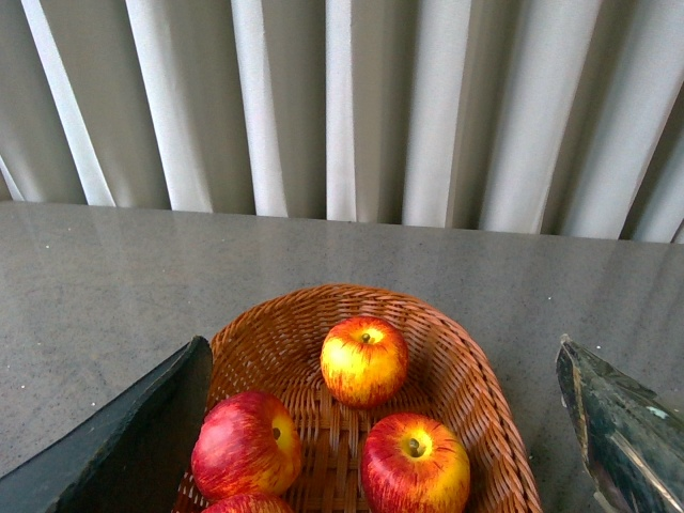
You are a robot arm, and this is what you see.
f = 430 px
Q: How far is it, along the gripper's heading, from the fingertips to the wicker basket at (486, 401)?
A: Something like 13.6 centimetres.
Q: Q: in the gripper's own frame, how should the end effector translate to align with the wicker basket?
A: 9.6 centimetres right and 16.8 centimetres down, then it's aligned.
